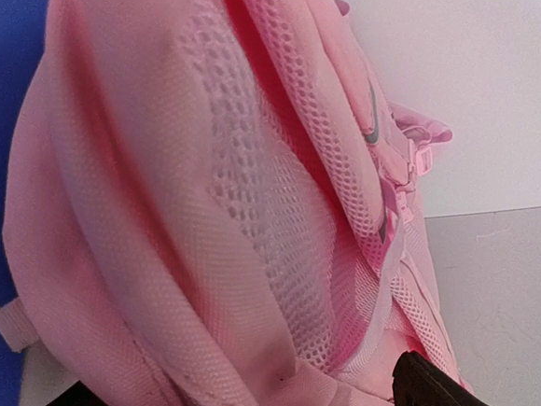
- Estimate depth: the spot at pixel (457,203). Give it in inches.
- 18.8 inches
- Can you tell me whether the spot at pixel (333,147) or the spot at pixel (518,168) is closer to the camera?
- the spot at pixel (333,147)
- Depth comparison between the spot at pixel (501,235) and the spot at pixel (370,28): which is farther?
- the spot at pixel (501,235)
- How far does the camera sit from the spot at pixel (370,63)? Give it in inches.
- 13.5 inches
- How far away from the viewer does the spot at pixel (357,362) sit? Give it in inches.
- 4.6 inches
